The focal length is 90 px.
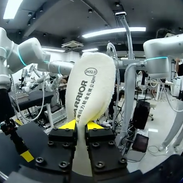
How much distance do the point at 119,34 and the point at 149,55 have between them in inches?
175.31

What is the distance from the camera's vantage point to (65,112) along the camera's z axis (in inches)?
76.46

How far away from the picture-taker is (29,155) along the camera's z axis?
118 millimetres

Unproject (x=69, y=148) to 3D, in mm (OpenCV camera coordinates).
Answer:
(-18, 50, 63)

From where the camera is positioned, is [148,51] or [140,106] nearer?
[148,51]

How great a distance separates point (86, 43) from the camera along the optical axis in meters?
4.897

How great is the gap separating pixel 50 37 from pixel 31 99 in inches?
173.64

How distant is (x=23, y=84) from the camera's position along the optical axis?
1.281 m

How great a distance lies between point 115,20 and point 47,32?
3401 millimetres

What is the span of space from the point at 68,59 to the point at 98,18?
3995mm

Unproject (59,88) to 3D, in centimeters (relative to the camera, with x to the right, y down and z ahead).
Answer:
(-83.3, -8.4, 215.7)

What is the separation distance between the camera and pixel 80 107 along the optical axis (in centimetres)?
10.7

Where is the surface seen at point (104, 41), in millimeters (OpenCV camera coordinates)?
(809, -2868, 4432)

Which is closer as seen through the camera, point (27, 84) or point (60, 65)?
point (60, 65)

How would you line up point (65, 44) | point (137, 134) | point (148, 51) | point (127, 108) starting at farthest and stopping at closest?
point (65, 44) > point (137, 134) > point (127, 108) > point (148, 51)

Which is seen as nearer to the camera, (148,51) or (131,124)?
(148,51)

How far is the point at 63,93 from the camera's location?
239.8 centimetres

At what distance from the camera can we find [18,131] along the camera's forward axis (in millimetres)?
417

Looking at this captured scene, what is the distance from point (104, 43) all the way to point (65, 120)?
4.614 m

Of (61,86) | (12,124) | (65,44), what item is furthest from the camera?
(65,44)

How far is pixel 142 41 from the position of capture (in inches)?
149.14

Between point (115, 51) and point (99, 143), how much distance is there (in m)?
0.960

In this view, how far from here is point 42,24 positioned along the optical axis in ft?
8.360
